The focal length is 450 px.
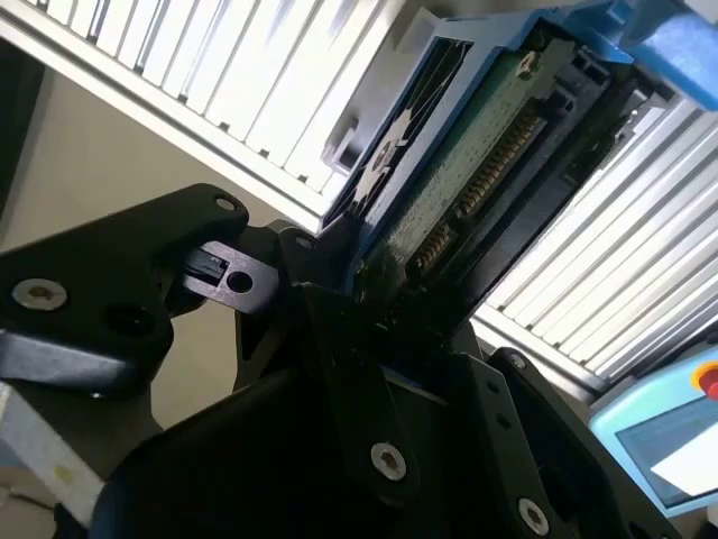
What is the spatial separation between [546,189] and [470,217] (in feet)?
0.06

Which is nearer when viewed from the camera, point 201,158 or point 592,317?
point 201,158

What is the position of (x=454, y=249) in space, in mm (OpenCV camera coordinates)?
(24, -4, 107)

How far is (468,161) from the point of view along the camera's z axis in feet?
0.35

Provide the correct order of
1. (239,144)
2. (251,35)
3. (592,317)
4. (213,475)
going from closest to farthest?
(213,475)
(251,35)
(239,144)
(592,317)

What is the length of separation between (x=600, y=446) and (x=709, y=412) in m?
0.48

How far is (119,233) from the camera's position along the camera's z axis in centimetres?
8.6

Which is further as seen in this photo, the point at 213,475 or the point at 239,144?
the point at 239,144

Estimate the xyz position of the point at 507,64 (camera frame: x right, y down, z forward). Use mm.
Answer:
(37, -50, 109)

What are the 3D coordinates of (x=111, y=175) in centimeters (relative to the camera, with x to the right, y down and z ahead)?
(-72.1, -26.8, 129.7)

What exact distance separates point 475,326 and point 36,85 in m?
1.34

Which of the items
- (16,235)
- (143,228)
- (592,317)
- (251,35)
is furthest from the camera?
(16,235)

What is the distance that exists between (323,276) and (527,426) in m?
0.06

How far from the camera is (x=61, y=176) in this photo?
1317mm

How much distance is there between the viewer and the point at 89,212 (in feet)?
4.49

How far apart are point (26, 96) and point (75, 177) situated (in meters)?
0.24

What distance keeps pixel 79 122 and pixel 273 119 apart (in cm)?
113.8

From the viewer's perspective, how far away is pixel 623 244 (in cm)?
41.1

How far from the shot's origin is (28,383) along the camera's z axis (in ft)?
0.20

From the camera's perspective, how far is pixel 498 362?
119mm

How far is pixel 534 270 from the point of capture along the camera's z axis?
429 millimetres

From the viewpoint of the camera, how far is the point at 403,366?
11.6 centimetres

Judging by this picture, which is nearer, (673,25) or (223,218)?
(673,25)
